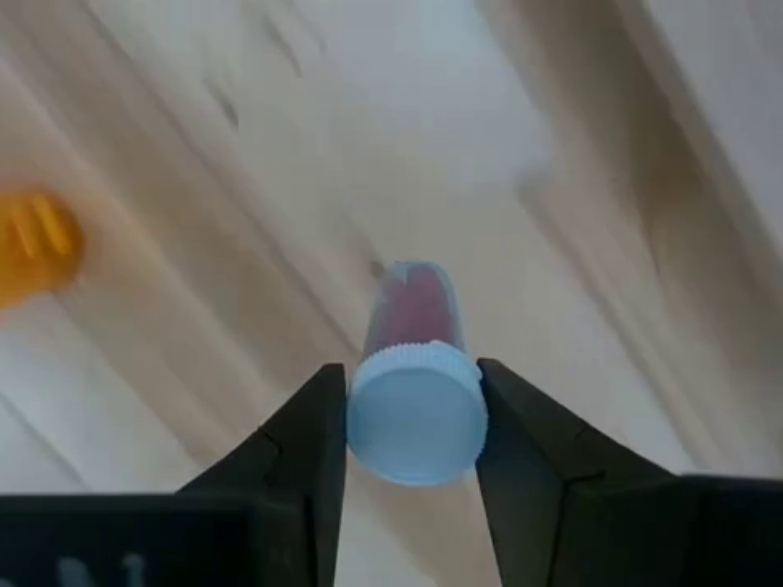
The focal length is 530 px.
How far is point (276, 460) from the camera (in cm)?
6.5
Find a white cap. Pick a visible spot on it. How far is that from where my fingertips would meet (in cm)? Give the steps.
Where the fingertips would meet: pixel (399, 386), depth: about 10.9 cm
White cap: pixel (416, 413), depth: about 8.8 cm
Forward = object depth - fingertip depth = 8.8 - 10.9 = -2.1 cm
Right of the fingertips: about 0.1 cm
Down from the fingertips: about 0.1 cm
Distance = sqrt(forward^2 + right^2 + down^2) = sqrt((-2.1)^2 + 0.1^2 + 0.1^2) = 2.1 cm
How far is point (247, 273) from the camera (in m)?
0.188
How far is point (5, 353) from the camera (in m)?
0.200
